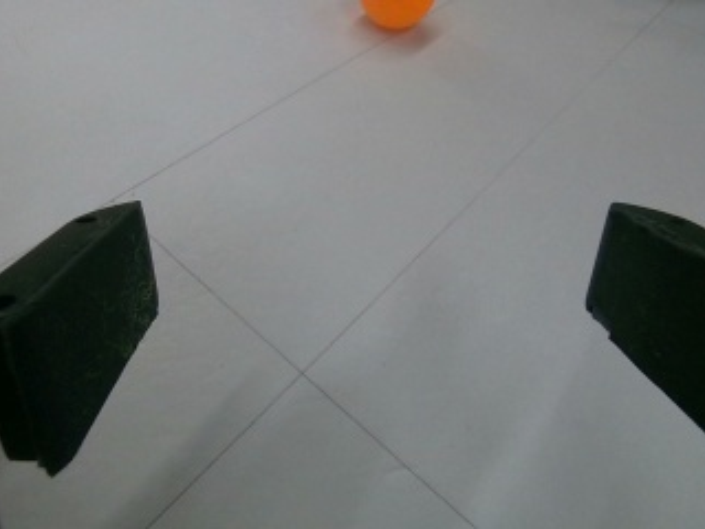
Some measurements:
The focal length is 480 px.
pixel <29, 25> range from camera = 218 mm.
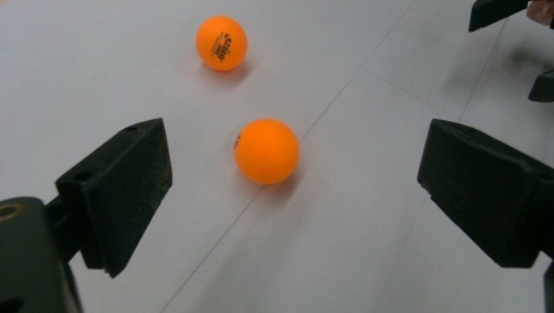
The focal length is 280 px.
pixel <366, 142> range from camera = 210 mm.
